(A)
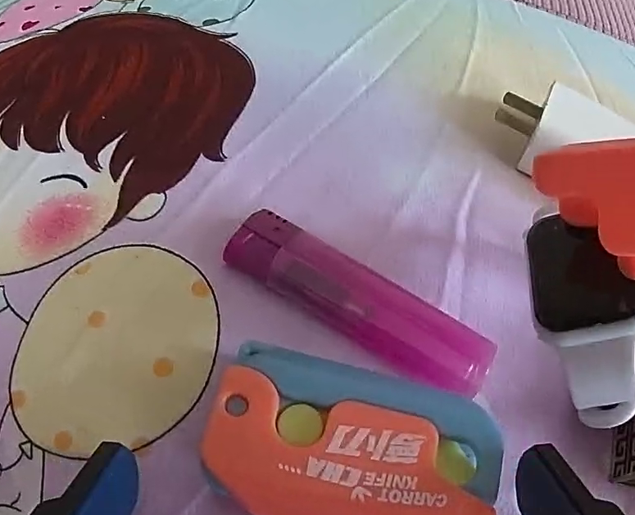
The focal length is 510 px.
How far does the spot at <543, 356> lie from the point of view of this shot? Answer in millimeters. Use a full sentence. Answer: Along the camera's viewing axis, the spot at <543, 356> is 138 millimeters out.
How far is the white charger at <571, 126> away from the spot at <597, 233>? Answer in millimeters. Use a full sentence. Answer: The spot at <597, 233> lies at a distance from the white charger at <571, 126> of about 78 millimeters.
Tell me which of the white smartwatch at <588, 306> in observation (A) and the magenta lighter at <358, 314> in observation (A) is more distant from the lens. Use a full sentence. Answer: Of the white smartwatch at <588, 306> in observation (A) and the magenta lighter at <358, 314> in observation (A), the one sitting further away is the magenta lighter.
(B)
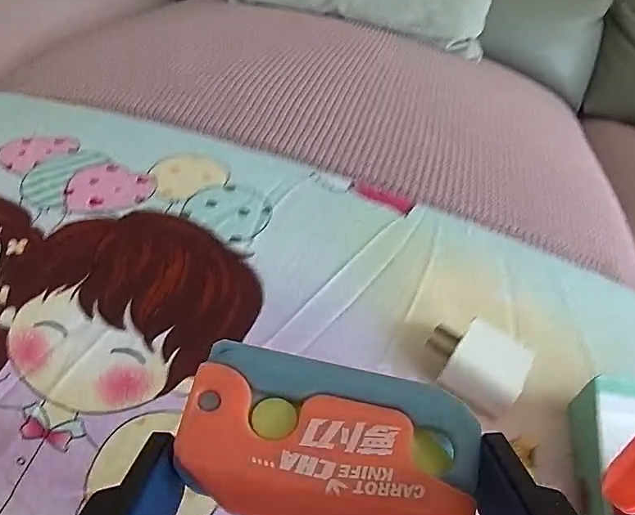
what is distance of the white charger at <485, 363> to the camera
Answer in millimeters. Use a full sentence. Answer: Looking through the camera, the white charger at <485, 363> is about 252 millimeters away.
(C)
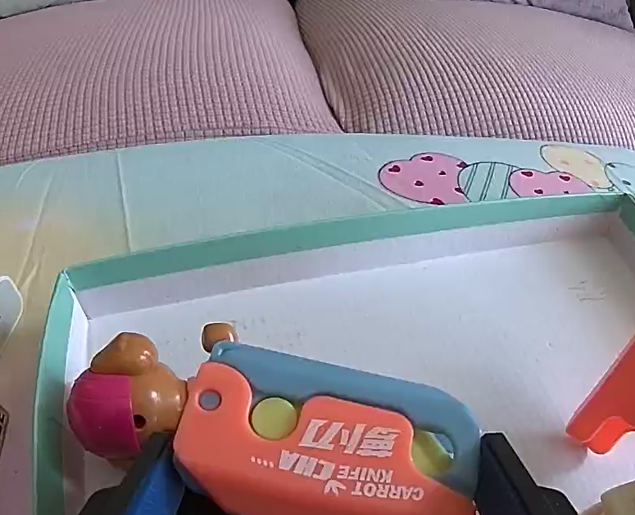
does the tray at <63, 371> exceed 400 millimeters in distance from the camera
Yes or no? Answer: no
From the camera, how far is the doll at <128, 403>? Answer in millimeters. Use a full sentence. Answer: By my estimate, the doll at <128, 403> is 140 millimeters from the camera.
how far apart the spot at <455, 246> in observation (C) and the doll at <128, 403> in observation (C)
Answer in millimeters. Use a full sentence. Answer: The segment joining the spot at <455, 246> in observation (C) and the doll at <128, 403> in observation (C) has a length of 166 millimeters.
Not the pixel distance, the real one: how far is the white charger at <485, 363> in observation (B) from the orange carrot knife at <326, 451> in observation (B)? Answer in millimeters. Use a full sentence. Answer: The orange carrot knife at <326, 451> in observation (B) lies at a distance from the white charger at <485, 363> in observation (B) of about 176 millimeters.
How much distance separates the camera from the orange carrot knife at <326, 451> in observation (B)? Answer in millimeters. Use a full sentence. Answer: Along the camera's viewing axis, the orange carrot knife at <326, 451> in observation (B) is 100 millimeters out.
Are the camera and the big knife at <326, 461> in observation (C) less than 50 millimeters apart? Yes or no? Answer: no
